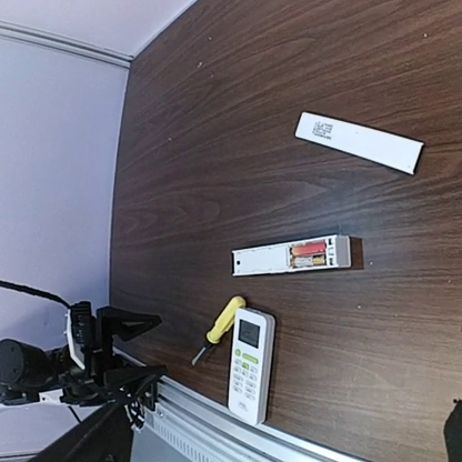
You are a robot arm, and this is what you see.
<question>Tell me how far the end effector's fingertips are from the screwdriver at (224, 322). Measure in centimetres.</question>
<answer>37.7cm from the fingertips.</answer>
<question>How far is the remote at (253, 331) laterally from where the fingertips are in centimetres?</question>
<answer>Close to 3.6cm to the left.</answer>
<question>Give the depth of the remote at (253, 331) relative to the camera. Measure in centimetres.</question>
<answer>Depth: 41.5cm.</answer>
